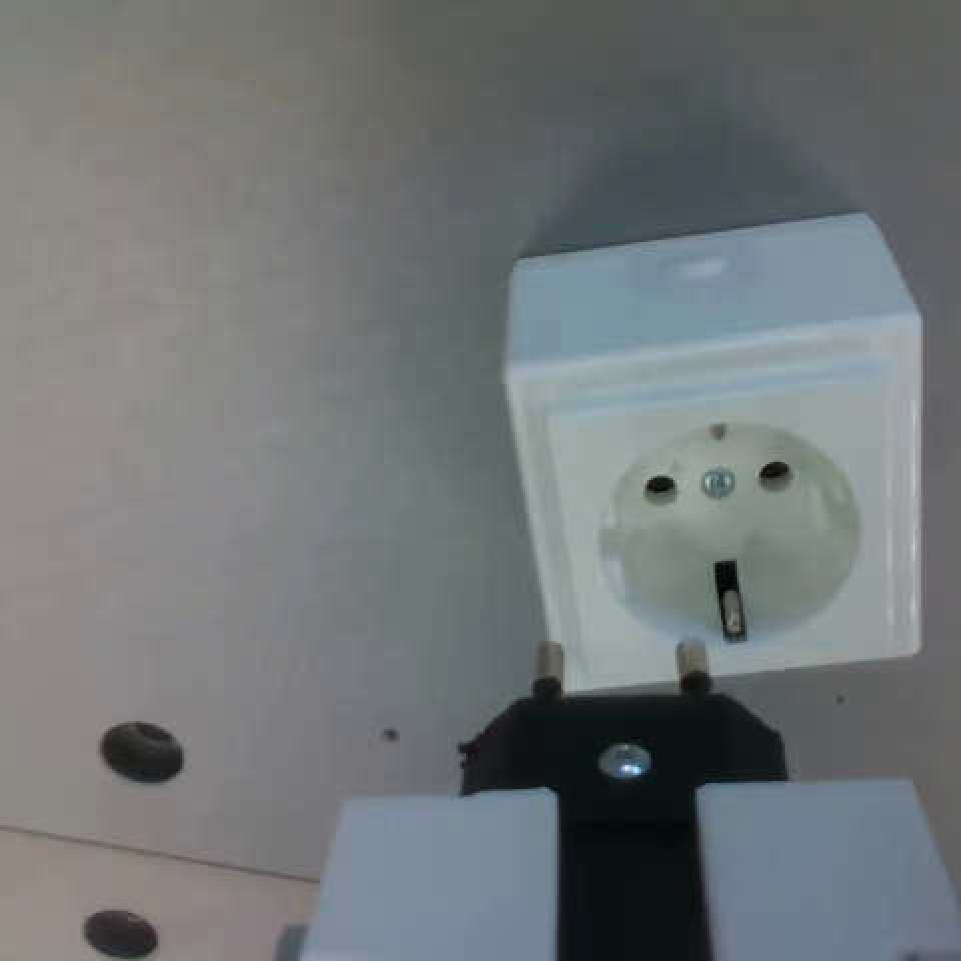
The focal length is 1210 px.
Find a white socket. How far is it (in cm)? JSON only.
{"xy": [715, 389], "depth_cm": 17.6}
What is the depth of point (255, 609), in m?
0.253
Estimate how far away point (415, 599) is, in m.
0.252
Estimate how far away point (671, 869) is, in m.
0.104
